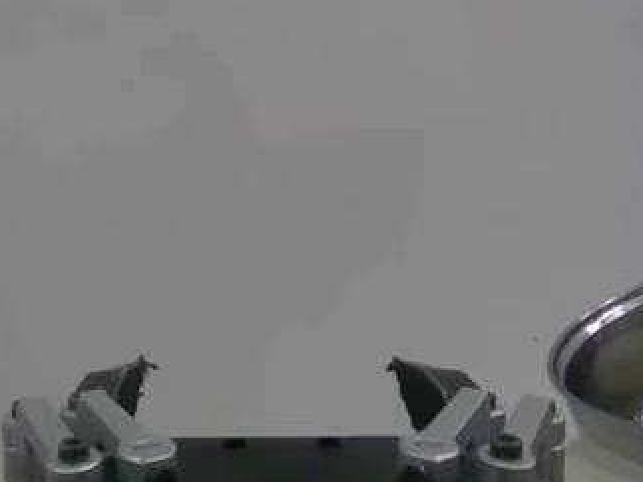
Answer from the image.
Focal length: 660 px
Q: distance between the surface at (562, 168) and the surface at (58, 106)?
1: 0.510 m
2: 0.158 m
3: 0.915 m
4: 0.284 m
1
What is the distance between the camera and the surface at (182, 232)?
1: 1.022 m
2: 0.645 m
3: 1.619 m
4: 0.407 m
2
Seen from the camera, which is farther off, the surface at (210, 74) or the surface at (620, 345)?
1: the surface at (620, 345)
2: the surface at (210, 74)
2
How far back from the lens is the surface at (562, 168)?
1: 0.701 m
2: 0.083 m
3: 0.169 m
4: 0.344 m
1
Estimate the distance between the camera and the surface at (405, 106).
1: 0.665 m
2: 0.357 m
1
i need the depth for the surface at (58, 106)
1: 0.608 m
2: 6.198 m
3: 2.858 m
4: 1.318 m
1
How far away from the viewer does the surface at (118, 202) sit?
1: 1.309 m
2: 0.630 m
2
